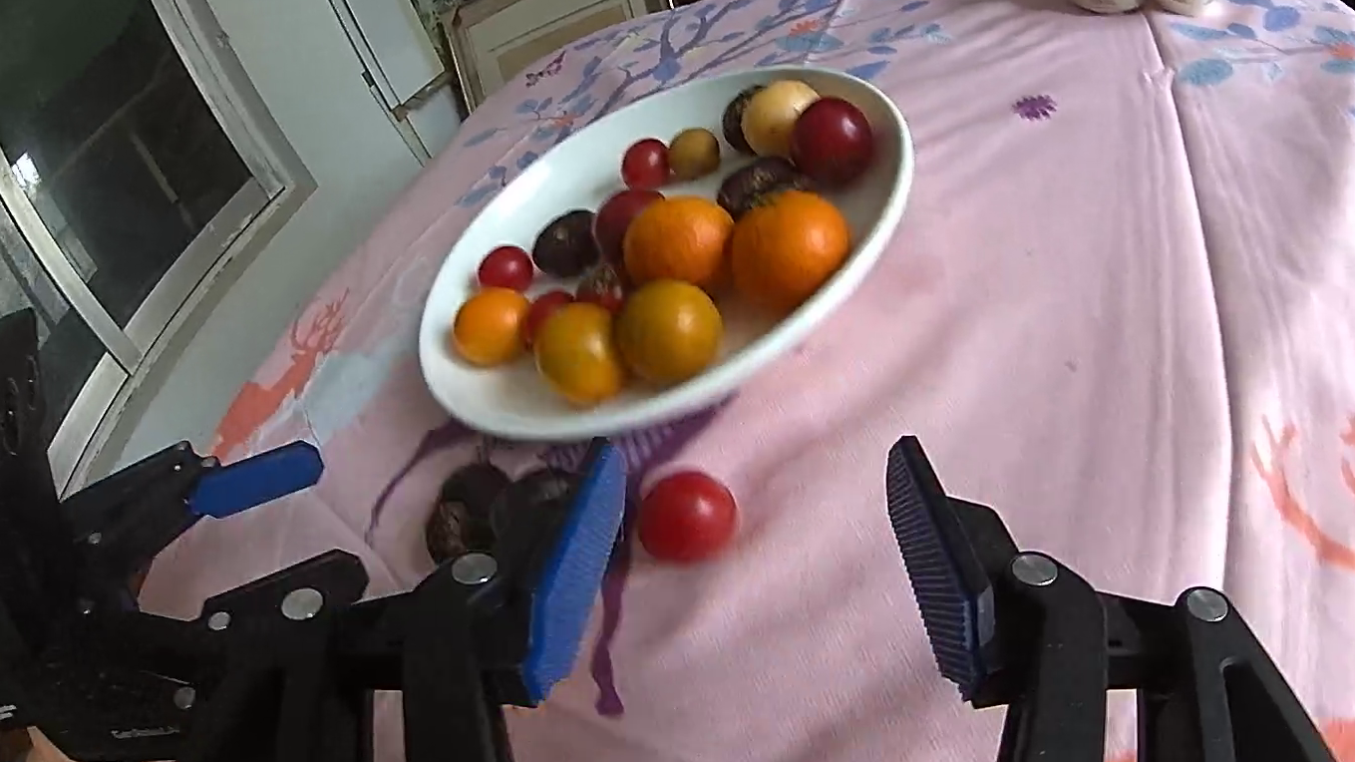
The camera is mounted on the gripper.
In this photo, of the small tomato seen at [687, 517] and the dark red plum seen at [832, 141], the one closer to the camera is the small tomato.
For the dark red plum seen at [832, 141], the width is 4 centimeters.
